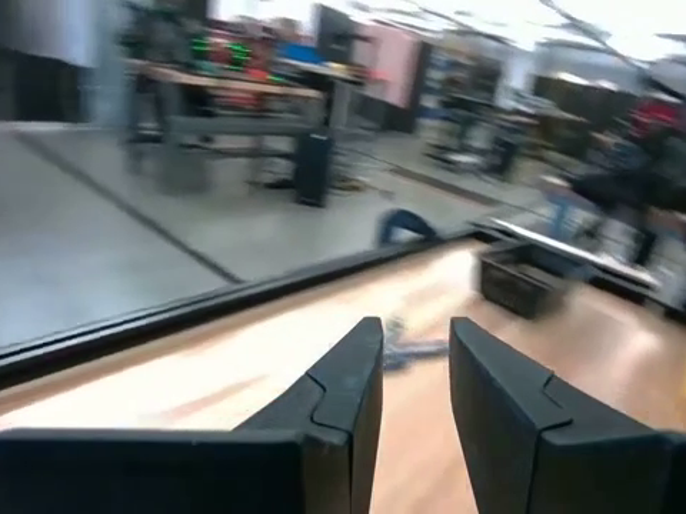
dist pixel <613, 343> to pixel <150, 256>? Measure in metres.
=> Roughly 2.506 metres in a straight line.
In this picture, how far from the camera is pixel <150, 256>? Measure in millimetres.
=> That's 2621 millimetres.
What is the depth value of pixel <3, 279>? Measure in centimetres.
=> 217.7 centimetres, roughly.
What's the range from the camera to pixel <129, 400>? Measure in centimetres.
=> Depth: 34.0 centimetres.
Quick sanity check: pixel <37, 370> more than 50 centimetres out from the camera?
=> No.
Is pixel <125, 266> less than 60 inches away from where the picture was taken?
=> No.
